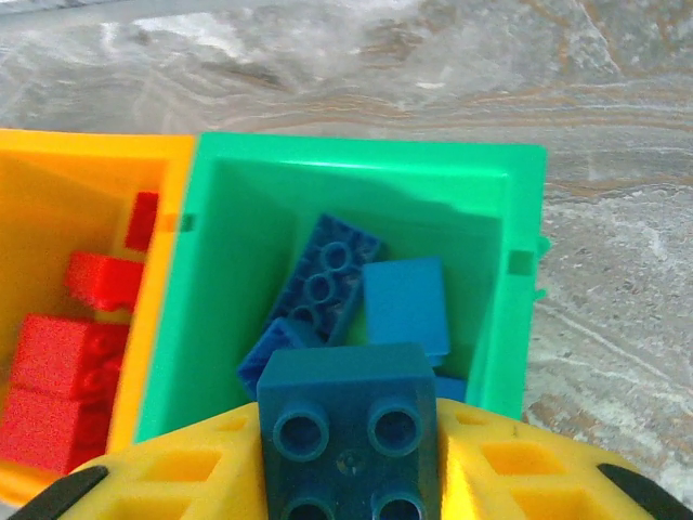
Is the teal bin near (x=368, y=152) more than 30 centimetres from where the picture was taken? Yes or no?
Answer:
no
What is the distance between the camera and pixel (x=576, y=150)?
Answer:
19.1 centimetres
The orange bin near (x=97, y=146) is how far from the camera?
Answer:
17.4 centimetres
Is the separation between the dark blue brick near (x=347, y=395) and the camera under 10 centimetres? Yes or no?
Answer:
yes
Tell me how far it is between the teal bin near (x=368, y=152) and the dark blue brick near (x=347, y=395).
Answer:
8.6 centimetres
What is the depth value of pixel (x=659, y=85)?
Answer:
18.5 centimetres
